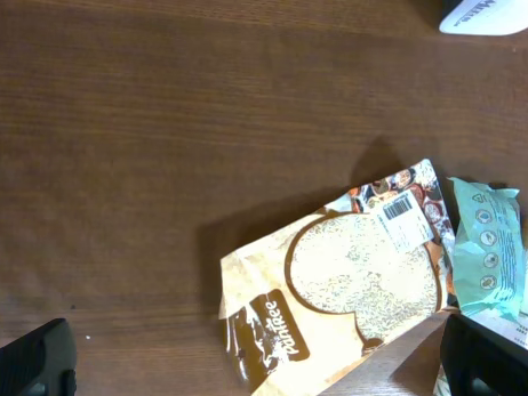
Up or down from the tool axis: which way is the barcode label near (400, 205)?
down
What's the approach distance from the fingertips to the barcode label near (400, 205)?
about 228 millimeters
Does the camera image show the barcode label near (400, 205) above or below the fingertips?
above
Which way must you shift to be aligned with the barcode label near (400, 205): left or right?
right
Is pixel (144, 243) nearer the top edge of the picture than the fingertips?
yes
